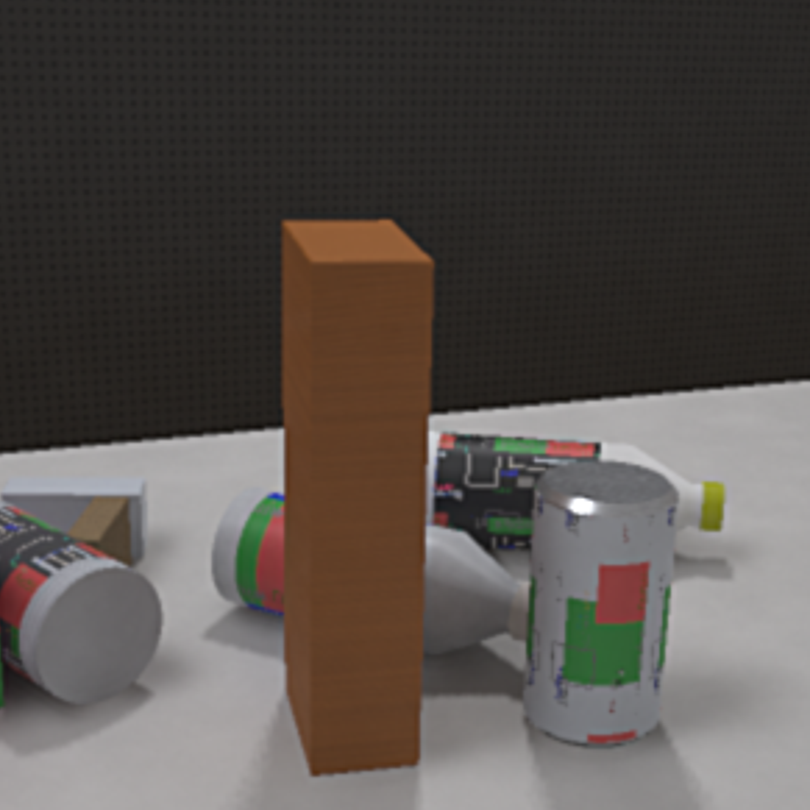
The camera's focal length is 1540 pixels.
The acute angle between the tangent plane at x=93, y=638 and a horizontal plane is 90 degrees.
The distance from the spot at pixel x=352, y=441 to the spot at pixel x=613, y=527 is 12 cm.
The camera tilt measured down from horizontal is 17 degrees.
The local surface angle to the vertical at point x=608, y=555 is 0 degrees.
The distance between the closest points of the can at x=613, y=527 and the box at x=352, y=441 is 6 cm.
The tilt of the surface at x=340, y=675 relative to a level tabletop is 90 degrees.
